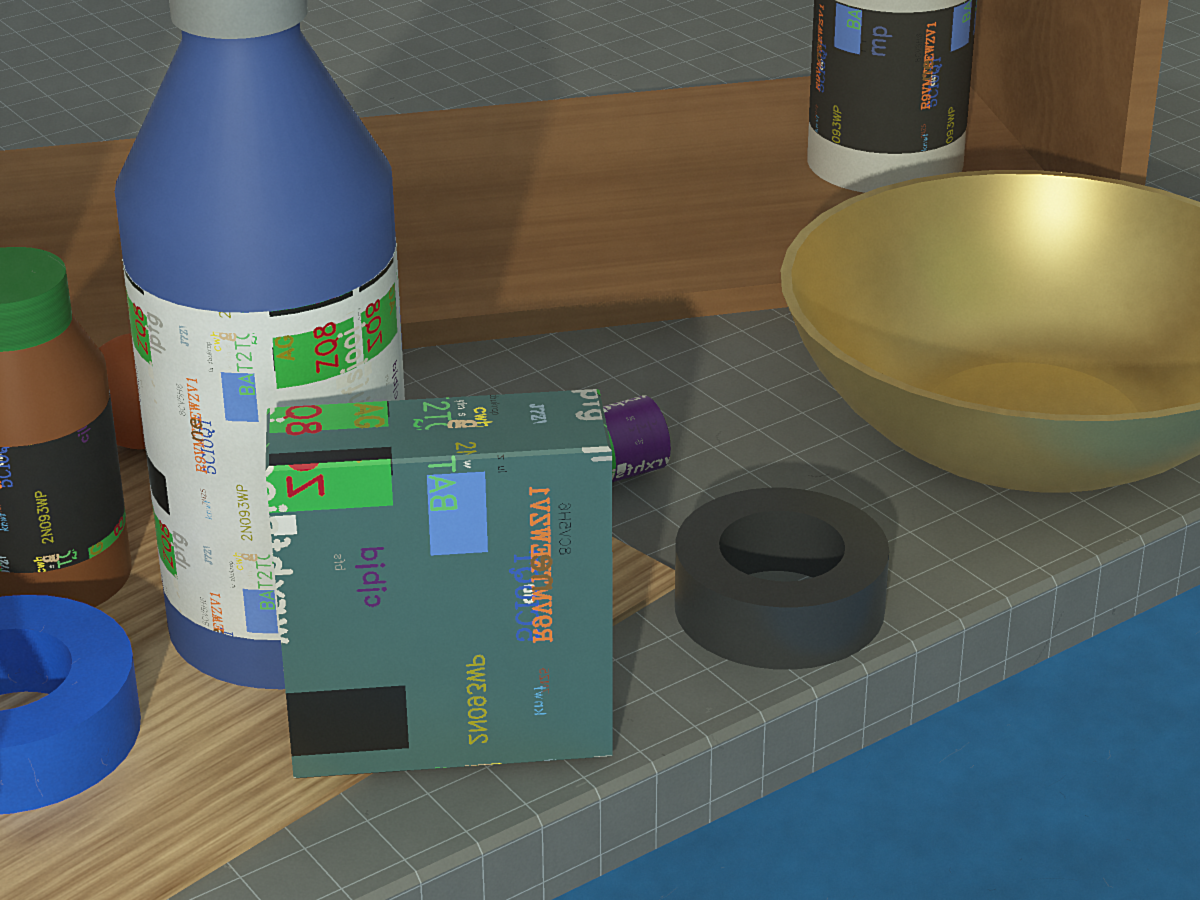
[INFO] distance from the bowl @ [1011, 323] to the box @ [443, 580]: 261 millimeters.
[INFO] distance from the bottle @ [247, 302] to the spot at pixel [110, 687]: 98 millimeters.
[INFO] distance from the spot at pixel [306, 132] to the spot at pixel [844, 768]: 1481 millimeters.
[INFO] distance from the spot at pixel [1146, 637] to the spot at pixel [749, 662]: 1565 millimeters.
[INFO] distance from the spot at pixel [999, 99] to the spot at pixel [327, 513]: 414 millimeters.
